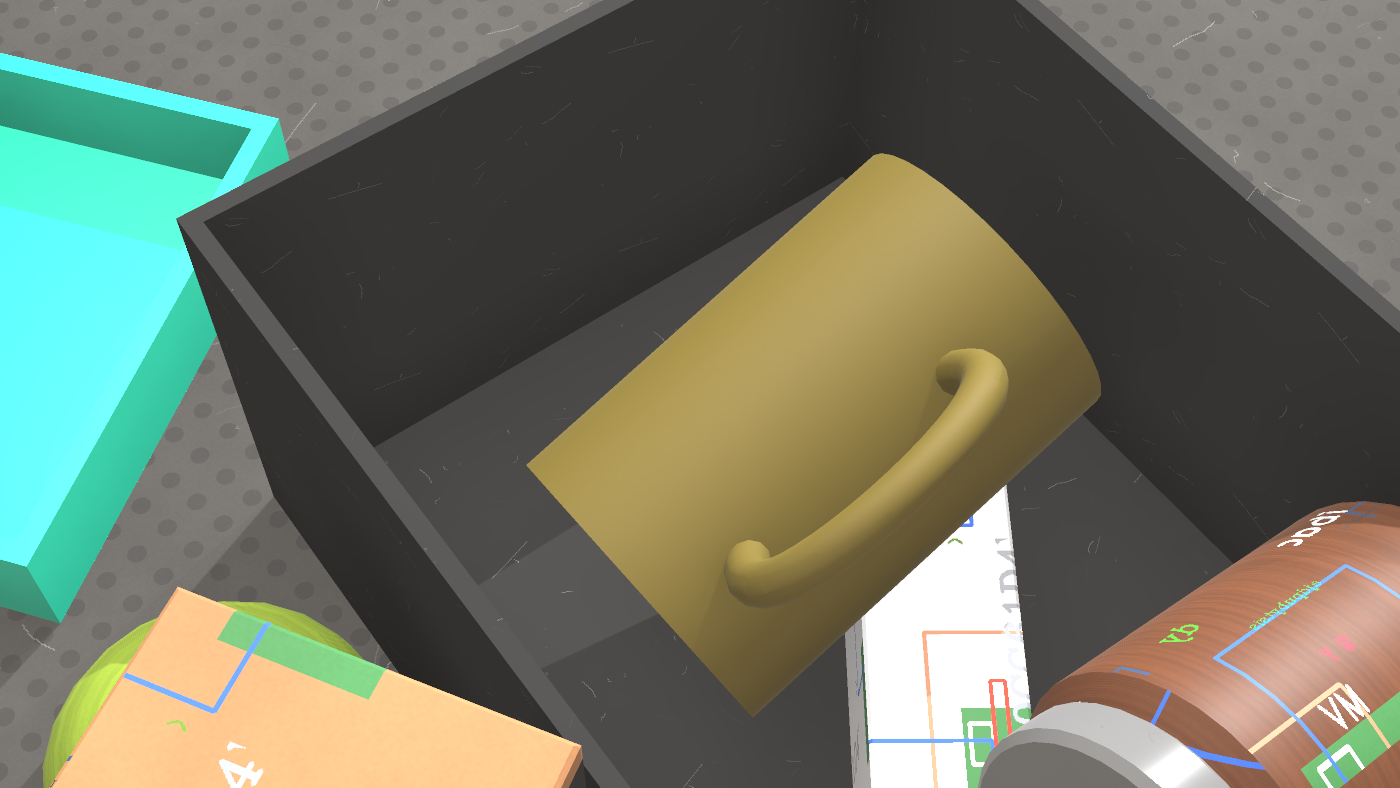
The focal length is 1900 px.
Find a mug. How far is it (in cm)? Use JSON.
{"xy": [823, 425], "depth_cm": 41.0}
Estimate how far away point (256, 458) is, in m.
0.526
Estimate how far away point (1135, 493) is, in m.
0.518
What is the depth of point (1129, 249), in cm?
47.3
